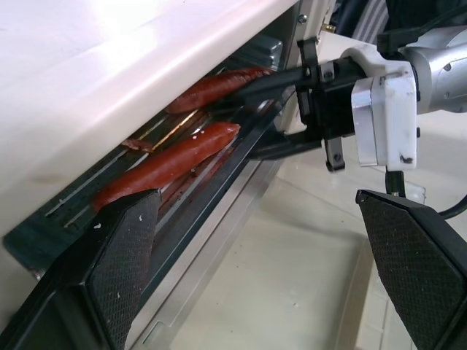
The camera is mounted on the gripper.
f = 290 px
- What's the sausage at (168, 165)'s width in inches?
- 0.7 inches.
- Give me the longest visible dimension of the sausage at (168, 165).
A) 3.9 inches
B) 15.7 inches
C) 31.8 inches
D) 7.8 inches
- A)
